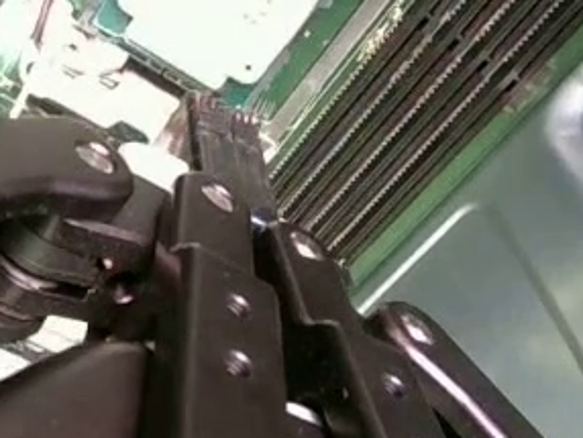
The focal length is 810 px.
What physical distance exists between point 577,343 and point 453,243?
6.1cm

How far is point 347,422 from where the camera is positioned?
97mm

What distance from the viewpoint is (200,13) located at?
204 millimetres

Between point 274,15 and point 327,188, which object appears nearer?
point 274,15

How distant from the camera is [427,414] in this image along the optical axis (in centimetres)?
10.2

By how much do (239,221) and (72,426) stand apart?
0.060m

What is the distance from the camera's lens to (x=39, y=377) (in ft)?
0.259

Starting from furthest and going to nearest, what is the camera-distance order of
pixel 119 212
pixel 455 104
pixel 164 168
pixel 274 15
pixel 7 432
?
pixel 455 104 → pixel 274 15 → pixel 164 168 → pixel 119 212 → pixel 7 432

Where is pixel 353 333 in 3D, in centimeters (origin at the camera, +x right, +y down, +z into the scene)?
(0.8, 1.5, 11.1)

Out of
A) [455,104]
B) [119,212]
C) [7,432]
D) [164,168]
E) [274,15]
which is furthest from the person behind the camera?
[455,104]

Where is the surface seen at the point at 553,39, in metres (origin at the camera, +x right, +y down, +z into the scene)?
(0.066, -0.045, 0.225)

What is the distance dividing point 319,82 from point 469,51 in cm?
3.9

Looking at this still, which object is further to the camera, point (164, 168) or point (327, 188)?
point (327, 188)

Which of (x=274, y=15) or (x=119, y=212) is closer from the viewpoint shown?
(x=119, y=212)

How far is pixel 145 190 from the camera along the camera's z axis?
0.441 feet

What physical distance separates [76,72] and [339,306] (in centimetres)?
11.9

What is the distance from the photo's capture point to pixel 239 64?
0.212 metres

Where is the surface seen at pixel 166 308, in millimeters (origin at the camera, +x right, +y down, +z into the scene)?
(-15, 11, 97)

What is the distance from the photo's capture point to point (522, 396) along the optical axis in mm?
192

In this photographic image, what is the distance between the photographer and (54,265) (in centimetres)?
11.3

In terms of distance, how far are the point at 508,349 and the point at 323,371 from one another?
0.355 ft

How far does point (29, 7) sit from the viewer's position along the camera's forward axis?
203mm

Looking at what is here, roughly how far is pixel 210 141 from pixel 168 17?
62mm
